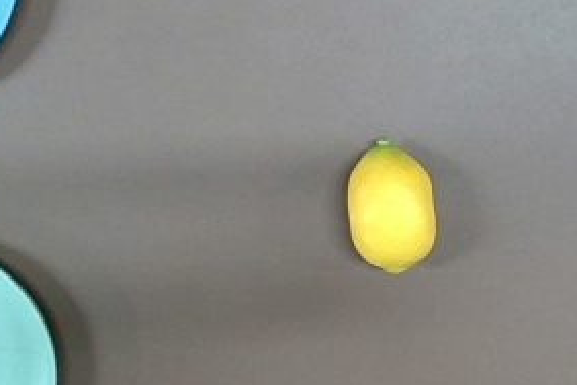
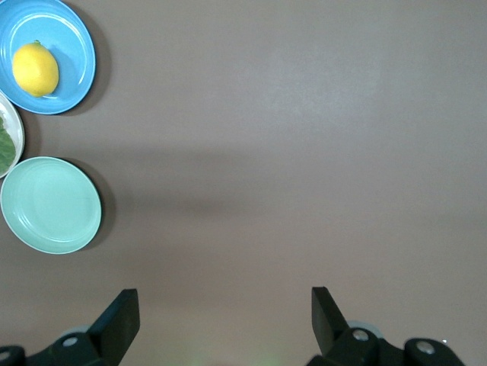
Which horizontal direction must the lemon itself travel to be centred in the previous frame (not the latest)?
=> left
